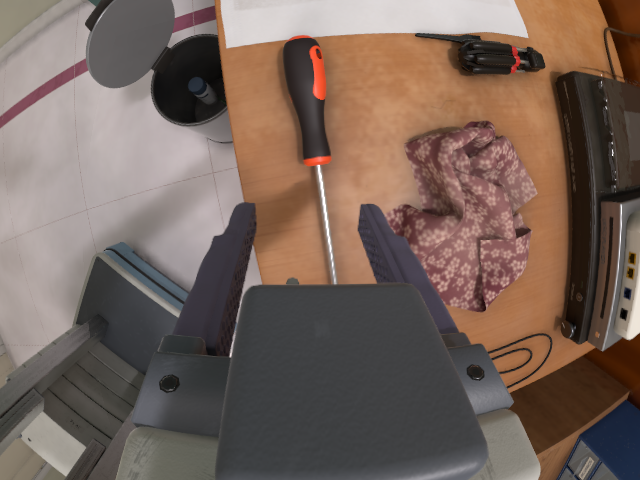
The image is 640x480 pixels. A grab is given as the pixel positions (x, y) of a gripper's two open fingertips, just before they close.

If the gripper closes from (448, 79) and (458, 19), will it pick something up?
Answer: No

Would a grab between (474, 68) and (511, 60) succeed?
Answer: No

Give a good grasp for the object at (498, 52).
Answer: [[485, 39], [502, 89]]

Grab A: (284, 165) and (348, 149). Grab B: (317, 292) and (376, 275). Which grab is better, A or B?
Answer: A

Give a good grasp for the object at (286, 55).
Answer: [[291, 164], [342, 156]]

